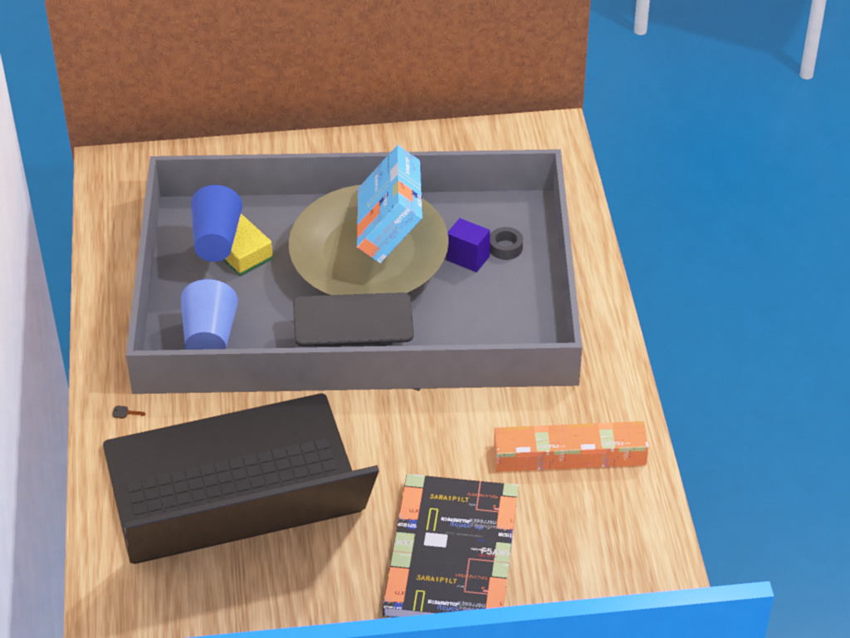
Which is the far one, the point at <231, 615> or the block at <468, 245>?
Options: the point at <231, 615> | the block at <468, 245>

the block at <468, 245>

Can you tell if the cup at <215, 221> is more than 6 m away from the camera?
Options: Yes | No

No

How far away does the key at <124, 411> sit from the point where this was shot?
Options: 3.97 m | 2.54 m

2.54 m

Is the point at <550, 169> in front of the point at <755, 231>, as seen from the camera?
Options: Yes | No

Yes

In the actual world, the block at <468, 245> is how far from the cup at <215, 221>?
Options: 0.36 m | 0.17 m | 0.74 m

0.36 m

